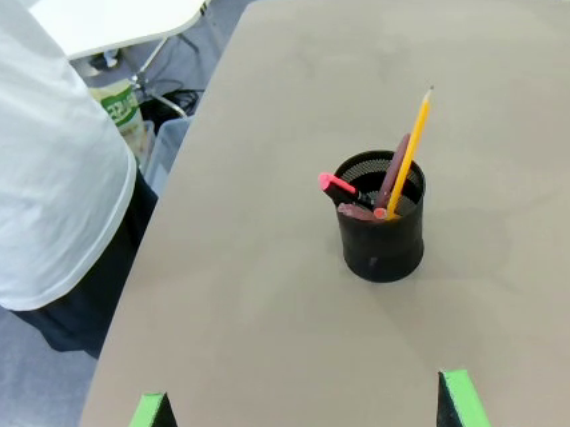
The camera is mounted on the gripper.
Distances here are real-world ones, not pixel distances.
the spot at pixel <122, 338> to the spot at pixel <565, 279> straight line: 0.465 meters
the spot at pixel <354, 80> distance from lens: 0.663 meters
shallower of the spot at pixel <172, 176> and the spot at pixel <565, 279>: the spot at pixel <565, 279>
